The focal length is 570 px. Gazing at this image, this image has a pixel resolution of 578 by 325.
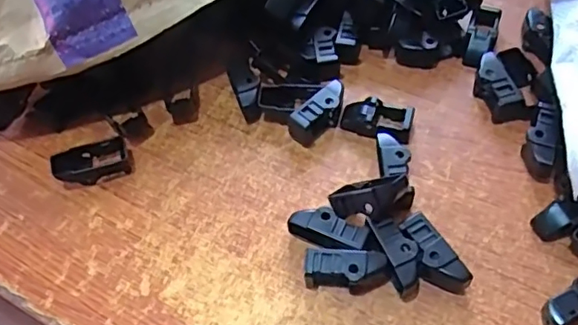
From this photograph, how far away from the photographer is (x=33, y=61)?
364 millimetres

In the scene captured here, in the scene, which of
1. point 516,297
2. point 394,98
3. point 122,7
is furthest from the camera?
point 394,98

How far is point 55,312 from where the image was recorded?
0.347m

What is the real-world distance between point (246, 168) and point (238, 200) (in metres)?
0.025

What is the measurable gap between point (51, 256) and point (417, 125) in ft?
0.865

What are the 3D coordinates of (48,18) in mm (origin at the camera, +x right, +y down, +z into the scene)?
(-152, -91, 359)

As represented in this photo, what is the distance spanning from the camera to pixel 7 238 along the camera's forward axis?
0.376m

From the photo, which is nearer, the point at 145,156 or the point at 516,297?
the point at 516,297

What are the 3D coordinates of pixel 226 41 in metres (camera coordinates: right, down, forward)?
(-0.048, -0.094, 0.442)

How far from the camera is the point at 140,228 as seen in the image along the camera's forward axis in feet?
1.232

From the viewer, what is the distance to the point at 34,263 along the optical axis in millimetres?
365

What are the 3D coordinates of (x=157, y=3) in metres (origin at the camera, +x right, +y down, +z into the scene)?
(-0.088, -0.106, 0.379)

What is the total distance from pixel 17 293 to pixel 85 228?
5.6 cm

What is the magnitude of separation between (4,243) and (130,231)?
8.2 centimetres

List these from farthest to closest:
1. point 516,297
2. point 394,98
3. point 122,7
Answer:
point 394,98, point 122,7, point 516,297

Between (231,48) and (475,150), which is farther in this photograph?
(231,48)

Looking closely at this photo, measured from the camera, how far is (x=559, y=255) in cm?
34.6

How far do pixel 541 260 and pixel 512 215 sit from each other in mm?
33

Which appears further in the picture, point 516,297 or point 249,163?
point 249,163

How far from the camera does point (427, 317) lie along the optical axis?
33.2cm

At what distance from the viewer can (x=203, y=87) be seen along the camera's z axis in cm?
43.5

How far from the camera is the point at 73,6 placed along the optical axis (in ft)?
1.169

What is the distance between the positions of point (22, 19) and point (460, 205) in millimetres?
311
